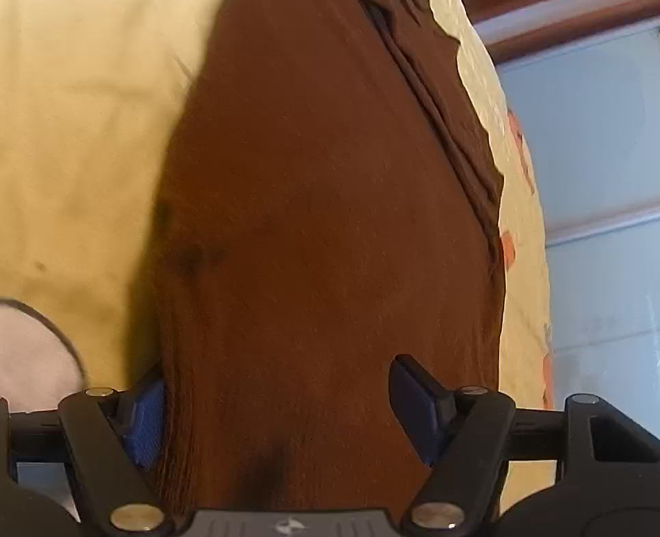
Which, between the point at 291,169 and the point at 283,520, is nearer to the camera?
the point at 283,520

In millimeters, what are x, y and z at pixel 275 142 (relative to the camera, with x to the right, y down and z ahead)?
(-24, -56, 220)

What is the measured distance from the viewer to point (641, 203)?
112.9cm

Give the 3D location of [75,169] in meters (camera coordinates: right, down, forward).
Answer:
(-0.073, -0.029, 0.133)

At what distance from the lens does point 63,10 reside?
13.2 cm

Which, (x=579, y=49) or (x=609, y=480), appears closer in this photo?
(x=609, y=480)

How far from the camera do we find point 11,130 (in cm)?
11.6

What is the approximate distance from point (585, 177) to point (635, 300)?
391mm

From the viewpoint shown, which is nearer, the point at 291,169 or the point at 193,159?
the point at 193,159

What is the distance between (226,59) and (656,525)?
0.212 metres

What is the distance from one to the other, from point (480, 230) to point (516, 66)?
1.381 metres

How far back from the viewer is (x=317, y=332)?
0.224 meters

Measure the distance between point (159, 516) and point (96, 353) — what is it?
8.4cm

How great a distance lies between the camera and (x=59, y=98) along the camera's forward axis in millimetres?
130

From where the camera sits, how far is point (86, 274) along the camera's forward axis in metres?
0.133

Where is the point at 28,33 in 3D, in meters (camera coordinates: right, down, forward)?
(-0.088, -0.070, 0.121)

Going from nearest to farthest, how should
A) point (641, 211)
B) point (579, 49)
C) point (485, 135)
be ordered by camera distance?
point (485, 135), point (641, 211), point (579, 49)

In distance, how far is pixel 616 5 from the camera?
1.414 m

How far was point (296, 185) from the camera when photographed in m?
0.228

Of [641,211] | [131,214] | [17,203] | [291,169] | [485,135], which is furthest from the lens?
[641,211]

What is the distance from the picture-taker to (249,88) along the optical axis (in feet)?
0.690

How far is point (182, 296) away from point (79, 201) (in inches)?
1.75

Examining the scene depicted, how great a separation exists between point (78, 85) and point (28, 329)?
0.250 feet
